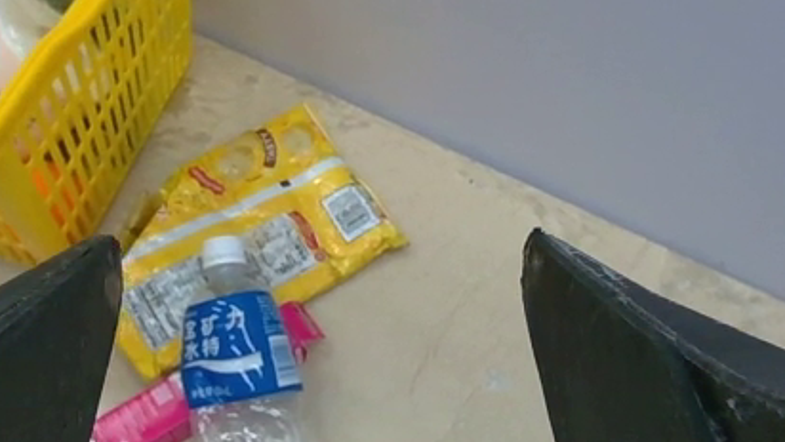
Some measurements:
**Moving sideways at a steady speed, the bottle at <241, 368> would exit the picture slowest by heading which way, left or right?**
right

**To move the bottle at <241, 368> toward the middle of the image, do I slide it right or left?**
right

